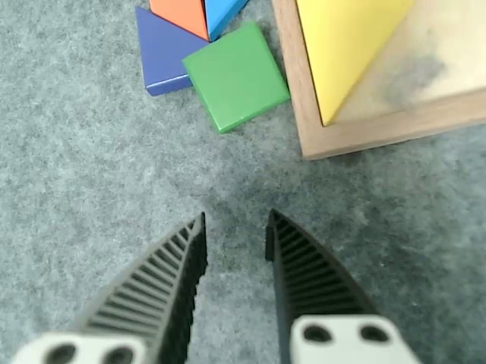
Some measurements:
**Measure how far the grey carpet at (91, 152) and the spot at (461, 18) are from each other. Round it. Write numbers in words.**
seventeen centimetres

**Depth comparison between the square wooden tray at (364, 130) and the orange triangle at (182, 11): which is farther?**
the orange triangle

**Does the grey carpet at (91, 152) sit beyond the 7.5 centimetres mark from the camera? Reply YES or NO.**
YES

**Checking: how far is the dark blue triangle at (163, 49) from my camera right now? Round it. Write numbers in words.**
sixteen centimetres

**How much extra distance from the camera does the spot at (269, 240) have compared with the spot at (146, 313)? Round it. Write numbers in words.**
four centimetres

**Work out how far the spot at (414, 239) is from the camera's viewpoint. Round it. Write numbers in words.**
thirteen centimetres

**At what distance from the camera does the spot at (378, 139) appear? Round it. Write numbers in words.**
thirteen centimetres

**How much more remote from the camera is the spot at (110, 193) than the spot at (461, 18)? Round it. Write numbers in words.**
three centimetres

